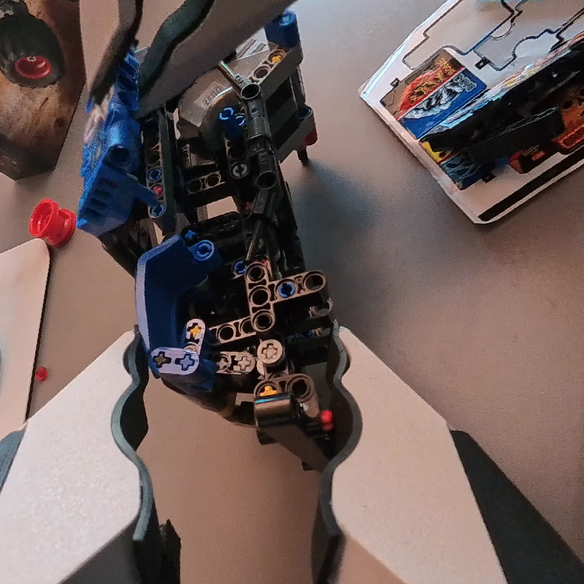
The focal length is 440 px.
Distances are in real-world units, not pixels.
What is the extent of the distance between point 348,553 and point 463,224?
0.157m

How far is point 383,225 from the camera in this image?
0.692 feet

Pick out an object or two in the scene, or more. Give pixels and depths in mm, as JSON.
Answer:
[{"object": "grey table", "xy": [422, 336], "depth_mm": 183}, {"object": "single black-and-blue lego chassis", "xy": [227, 286], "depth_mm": 153}]

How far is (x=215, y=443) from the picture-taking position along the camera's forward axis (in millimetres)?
206

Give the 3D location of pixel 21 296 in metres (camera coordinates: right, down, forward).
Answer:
(-0.221, 0.007, 0.336)

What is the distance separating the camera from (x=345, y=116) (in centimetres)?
24.6

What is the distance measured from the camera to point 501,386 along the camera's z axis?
0.163 metres

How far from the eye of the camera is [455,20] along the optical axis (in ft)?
0.767

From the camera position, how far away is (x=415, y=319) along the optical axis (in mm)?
187

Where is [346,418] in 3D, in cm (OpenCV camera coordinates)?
(1.2, 3.0, 9.7)

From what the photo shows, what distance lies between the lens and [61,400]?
90 mm

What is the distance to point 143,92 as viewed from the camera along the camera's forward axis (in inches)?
5.58
